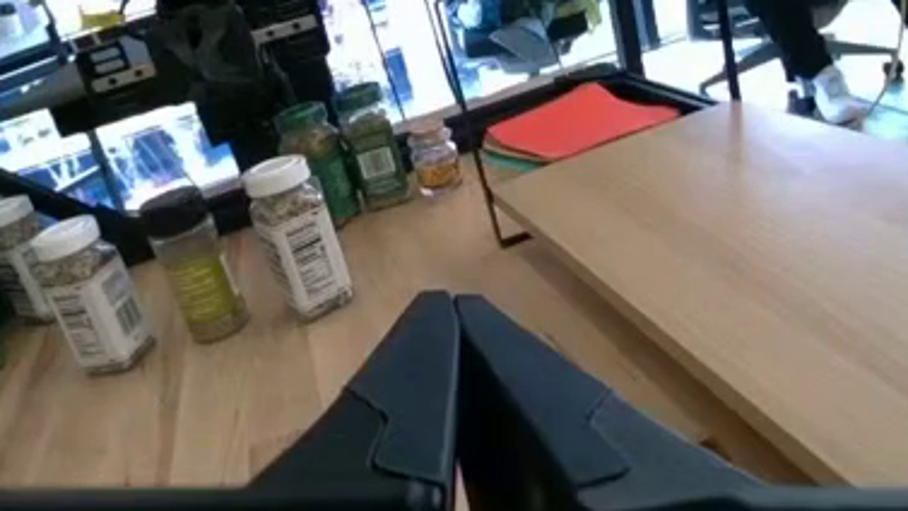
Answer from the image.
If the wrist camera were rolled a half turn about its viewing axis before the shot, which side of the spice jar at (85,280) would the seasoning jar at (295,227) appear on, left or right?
left
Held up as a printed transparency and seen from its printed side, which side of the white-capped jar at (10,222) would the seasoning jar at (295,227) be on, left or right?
right
